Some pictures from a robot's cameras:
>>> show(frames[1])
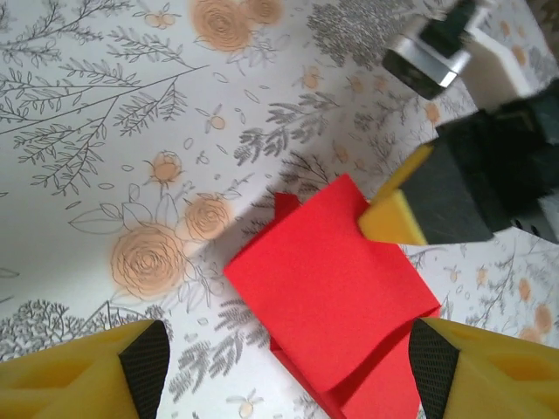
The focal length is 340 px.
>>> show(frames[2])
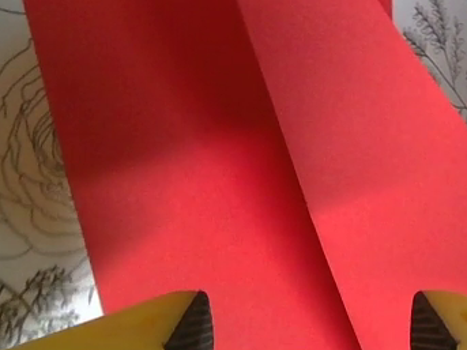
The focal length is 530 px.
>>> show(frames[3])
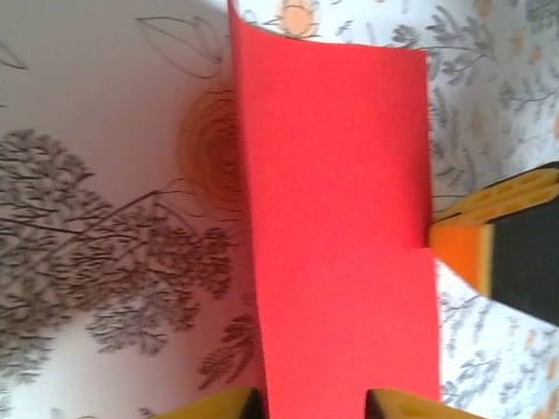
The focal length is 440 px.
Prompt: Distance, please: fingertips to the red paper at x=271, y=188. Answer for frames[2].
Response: 1.4 in.

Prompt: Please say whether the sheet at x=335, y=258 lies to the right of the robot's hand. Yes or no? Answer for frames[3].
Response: Yes.

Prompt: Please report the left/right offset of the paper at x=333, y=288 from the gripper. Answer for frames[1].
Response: Right 1.1 in.

